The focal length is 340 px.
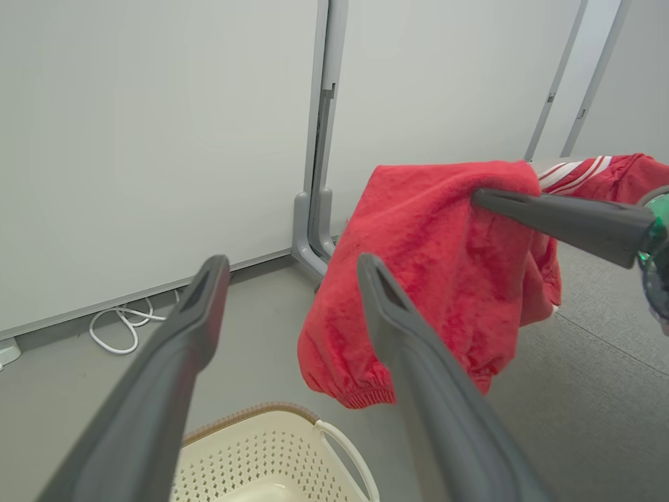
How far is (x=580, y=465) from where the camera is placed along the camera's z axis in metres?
0.375

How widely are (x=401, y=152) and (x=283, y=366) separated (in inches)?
27.25

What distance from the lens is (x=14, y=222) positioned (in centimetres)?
50.9

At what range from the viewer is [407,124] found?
98.1cm

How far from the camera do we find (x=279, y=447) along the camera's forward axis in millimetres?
471

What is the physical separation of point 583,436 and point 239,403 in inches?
19.70

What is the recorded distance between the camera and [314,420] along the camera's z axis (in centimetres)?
43.6

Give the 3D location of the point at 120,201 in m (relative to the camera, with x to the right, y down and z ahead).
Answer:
(-0.401, -0.094, 0.602)

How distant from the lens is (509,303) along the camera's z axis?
209 mm

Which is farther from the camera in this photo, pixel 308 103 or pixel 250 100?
pixel 308 103

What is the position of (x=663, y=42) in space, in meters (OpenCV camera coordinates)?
(1.026, -0.647, 1.059)

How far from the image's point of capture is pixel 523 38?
1.103m

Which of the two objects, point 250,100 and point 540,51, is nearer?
point 250,100

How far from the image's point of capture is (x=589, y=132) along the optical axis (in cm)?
132.1

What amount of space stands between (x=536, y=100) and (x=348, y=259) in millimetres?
1469

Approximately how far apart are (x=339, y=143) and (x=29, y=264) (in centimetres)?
70.9

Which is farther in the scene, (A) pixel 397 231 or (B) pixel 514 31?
(B) pixel 514 31

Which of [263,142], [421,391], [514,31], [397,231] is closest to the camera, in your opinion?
[421,391]

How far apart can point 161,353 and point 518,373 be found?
0.443 metres

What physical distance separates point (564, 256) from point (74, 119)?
74.5 centimetres

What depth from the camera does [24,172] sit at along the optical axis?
19.18 inches

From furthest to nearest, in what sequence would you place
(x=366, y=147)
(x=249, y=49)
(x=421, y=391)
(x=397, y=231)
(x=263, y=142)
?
(x=366, y=147) > (x=263, y=142) > (x=249, y=49) > (x=397, y=231) > (x=421, y=391)

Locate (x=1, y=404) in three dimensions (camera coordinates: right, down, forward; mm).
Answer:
(-583, 272, 531)
